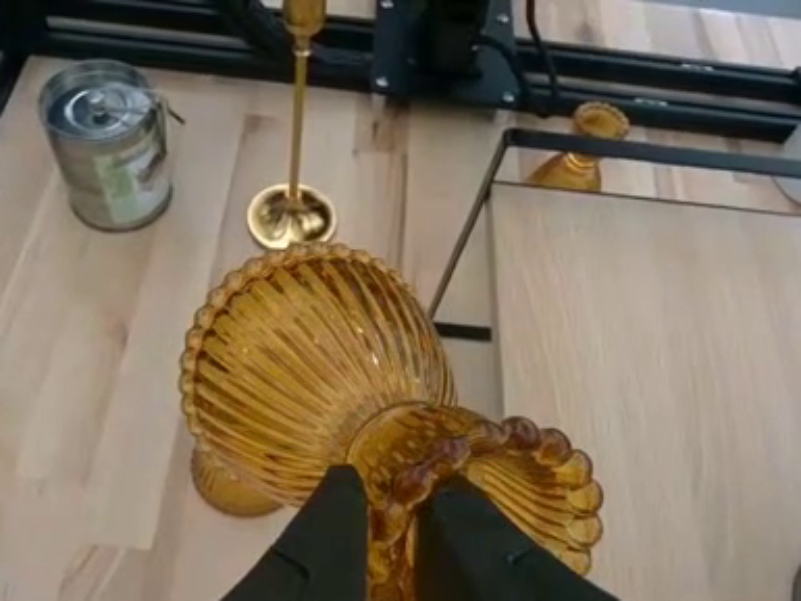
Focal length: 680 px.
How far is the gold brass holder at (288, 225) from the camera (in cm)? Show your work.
Actual size ~ 6.7 cm
Edges: (248, 217), (336, 217)
Size in pixels = 336 - 248 = 88 px
Distance = focal length * actual size / size in pixels = 680 * 6.7 / 88 = 51.8 cm
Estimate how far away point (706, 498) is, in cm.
27.4
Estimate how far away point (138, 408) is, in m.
0.44
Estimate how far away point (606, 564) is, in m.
0.26
